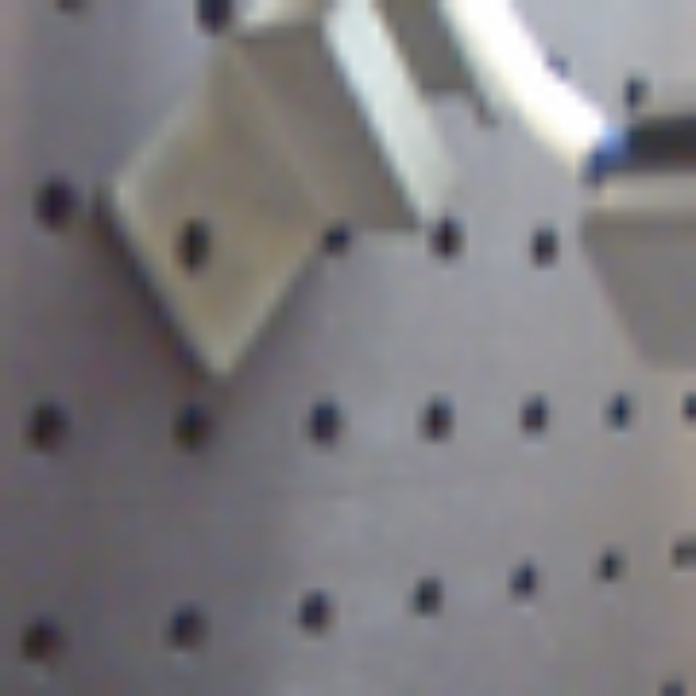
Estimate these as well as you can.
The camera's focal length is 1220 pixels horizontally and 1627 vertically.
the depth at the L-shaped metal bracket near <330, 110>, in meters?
0.173 m
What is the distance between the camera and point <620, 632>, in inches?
9.8 in
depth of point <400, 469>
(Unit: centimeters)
21.1 cm
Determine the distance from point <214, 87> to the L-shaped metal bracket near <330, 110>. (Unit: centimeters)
2.0 cm
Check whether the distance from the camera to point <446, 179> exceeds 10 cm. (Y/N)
Y
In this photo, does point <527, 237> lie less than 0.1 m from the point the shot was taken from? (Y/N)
N
